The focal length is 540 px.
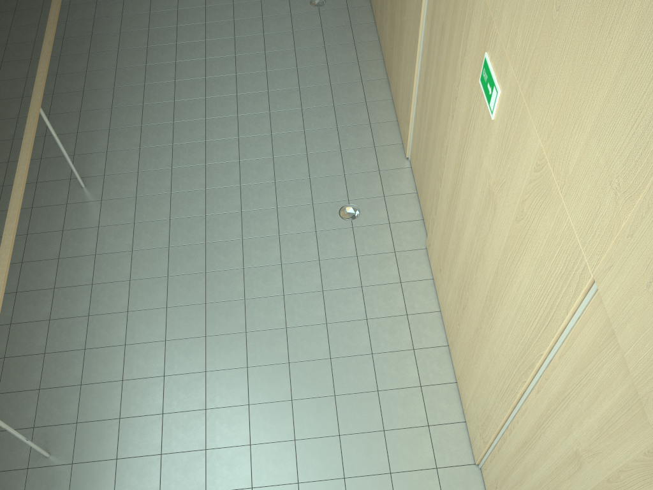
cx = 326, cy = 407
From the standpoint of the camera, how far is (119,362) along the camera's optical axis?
167 inches

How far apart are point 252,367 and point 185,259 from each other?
1252mm

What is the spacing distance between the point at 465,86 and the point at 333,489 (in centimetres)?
259

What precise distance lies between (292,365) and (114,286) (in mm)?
1728

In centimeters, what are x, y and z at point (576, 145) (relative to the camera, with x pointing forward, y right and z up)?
(193, 89, 93)

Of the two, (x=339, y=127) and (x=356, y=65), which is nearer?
(x=339, y=127)

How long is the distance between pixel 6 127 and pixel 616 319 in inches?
243

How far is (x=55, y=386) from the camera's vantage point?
13.7 feet

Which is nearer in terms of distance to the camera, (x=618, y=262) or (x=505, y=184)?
(x=618, y=262)

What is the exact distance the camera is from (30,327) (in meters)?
4.43

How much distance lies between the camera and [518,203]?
251 centimetres

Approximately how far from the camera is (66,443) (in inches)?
156

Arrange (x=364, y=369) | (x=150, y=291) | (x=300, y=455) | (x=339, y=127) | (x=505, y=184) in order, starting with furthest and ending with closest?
1. (x=339, y=127)
2. (x=150, y=291)
3. (x=364, y=369)
4. (x=300, y=455)
5. (x=505, y=184)

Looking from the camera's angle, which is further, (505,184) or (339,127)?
(339,127)

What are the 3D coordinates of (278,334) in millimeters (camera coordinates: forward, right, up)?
(4297, -377, 576)

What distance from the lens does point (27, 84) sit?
5788 mm

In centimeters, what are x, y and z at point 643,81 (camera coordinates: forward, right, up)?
(153, 89, 92)

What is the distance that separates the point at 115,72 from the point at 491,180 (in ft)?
16.2

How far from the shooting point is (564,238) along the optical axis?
210 cm

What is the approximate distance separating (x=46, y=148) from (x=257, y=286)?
2.81 meters

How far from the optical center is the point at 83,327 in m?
4.41

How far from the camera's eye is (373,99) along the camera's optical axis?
5.44 metres

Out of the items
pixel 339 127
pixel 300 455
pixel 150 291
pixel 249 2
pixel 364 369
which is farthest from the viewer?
pixel 249 2
